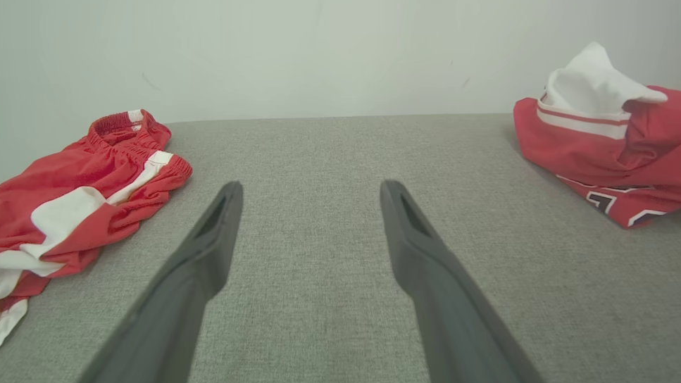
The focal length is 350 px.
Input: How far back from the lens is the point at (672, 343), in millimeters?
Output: 208 millimeters
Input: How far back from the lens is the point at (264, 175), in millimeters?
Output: 337 millimeters
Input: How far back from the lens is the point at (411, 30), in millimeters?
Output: 593 millimeters
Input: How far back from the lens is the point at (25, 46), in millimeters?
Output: 538 millimeters
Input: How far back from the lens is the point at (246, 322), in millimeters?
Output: 210 millimeters
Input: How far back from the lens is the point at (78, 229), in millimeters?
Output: 222 millimeters
